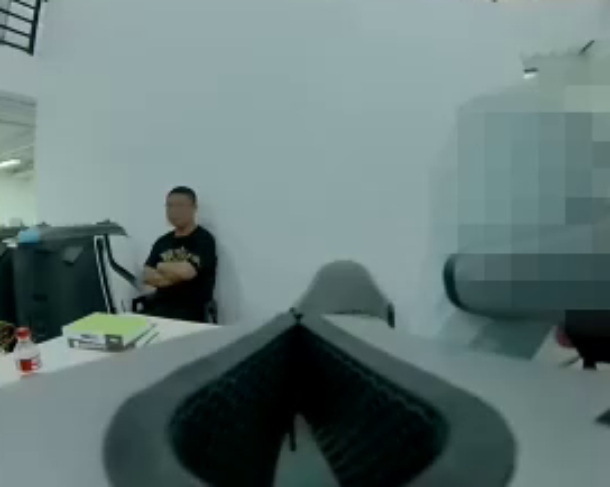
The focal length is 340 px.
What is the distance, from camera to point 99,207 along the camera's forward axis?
93.15 inches

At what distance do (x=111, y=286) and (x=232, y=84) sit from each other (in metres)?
1.449

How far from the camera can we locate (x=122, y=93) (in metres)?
2.175

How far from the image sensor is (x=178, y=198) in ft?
6.141

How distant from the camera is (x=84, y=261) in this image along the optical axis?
1.746m

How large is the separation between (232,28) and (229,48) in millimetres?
146

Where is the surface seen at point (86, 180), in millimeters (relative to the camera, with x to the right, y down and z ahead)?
(-1760, -424, 2399)

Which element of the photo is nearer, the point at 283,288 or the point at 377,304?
the point at 377,304

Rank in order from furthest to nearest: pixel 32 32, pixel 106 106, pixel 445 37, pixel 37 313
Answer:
1. pixel 32 32
2. pixel 106 106
3. pixel 37 313
4. pixel 445 37

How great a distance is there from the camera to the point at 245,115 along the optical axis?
6.154ft

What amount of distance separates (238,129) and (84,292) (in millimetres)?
1310

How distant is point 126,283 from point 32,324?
612mm

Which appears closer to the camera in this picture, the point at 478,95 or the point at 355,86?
the point at 478,95

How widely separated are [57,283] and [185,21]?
188.6 cm

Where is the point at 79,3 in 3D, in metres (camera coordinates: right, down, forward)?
(-2.190, -2.154, 2.271)

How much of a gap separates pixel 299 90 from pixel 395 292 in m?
1.213

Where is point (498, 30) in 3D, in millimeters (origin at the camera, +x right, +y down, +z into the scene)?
(1032, -1031, 1372)

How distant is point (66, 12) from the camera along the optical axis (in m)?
2.352

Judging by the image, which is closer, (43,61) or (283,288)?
(283,288)

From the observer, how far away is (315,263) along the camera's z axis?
6.157ft

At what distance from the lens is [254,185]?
192.2 cm

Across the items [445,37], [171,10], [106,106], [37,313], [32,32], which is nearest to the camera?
[445,37]

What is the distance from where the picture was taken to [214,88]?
1.918m
